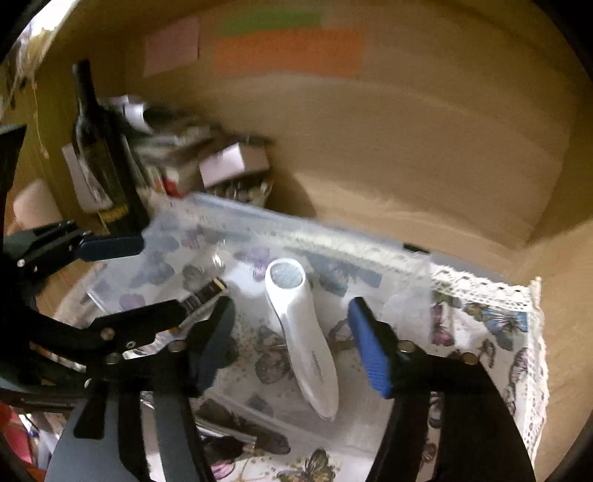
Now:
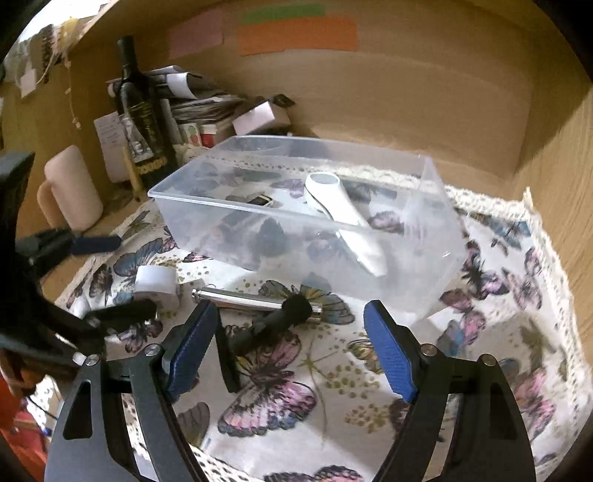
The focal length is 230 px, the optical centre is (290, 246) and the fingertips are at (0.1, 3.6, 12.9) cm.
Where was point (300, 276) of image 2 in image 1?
[243, 396]
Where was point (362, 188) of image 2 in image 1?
[340, 271]
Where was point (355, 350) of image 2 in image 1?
[284, 478]
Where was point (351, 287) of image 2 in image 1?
[295, 417]
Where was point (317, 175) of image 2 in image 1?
[280, 269]
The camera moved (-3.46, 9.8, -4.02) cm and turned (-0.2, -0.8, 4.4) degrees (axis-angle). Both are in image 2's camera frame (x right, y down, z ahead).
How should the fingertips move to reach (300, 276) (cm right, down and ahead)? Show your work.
Match in image 1: (243, 396)
Lens distortion: too large to triangulate
Depth by eye ≈ 17.9 cm
Right of the camera = (x - centre x) × depth / focal length = (300 - 290) × 17.9 / 230 = 0.8 cm
Down from the camera = (y - centre y) × depth / focal length = (276 - 246) × 17.9 / 230 = 2.3 cm
Offset = (right, down, depth) - fingertips = (0.8, 2.3, 17.9) - (0.1, 3.6, 12.9) = (0.7, -1.3, 5.0) cm
If I closed now, would that point be between the fingertips? no
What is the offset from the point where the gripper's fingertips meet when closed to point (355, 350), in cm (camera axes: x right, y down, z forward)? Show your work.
Match in image 1: (284, 478)
Lens distortion: too large to triangulate
Depth by eye ≈ 14.2 cm
Right of the camera ≈ 4.4 cm
Down from the camera ≈ 7.2 cm
Offset = (right, down, depth) - fingertips = (4.4, 7.2, 14.2) - (0.1, 3.6, 12.9) = (4.3, 3.6, 1.3) cm
If I closed now, would that point be between the fingertips? no
